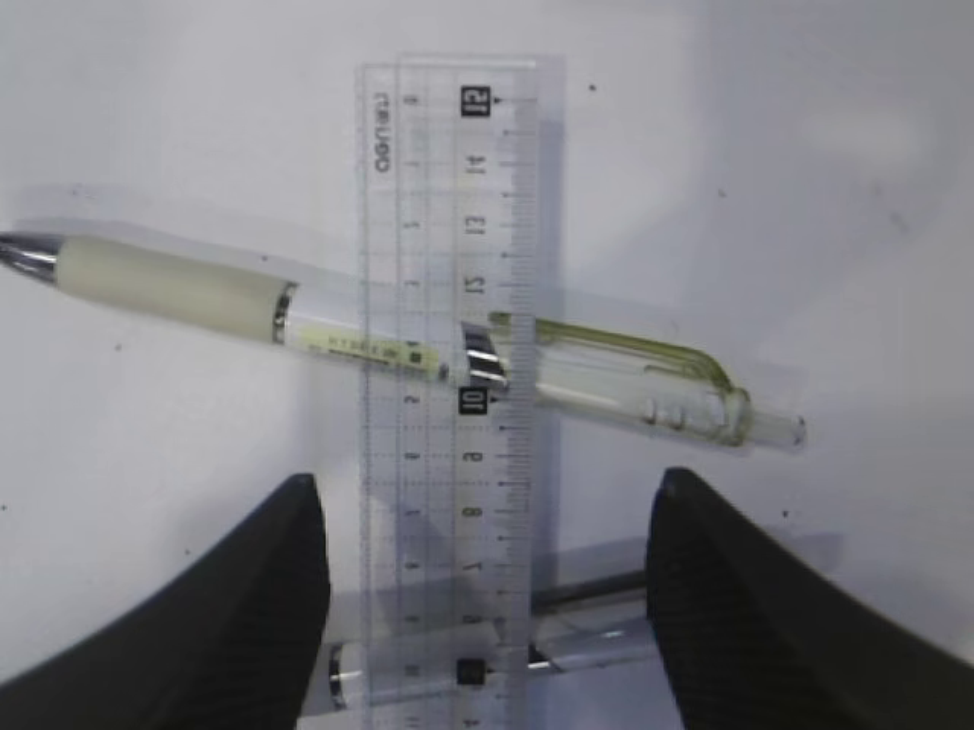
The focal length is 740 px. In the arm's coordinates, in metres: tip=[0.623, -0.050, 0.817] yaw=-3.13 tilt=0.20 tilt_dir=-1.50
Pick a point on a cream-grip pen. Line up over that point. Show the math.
Cream-grip pen: pixel (306, 326)
Where the gripper would land: (482, 465)
Gap right in the picture: about -0.031 m
Gap up in the picture: about 0.024 m
Picture right, in the arm's axes = (cos(yaw), sin(yaw)) = (cos(-3.13), sin(-3.13)) = (-1.000, -0.012)
Picture up, in the arm's axes = (-sin(yaw), cos(yaw)) = (0.012, -1.000)
Move = gap right * picture right + gap up * picture up = -0.031 * (-1.000, -0.012) + 0.024 * (0.012, -1.000) = (0.031, -0.024) m
Goal = tip + move = (0.623, -0.050) + (0.031, -0.024) = (0.654, -0.074) m
Distance to move = sqrt(0.031^2 + (-0.024)^2) = 0.039 m
Already lined up (within 0.02 m)? 0.039 >= 0.02, so no
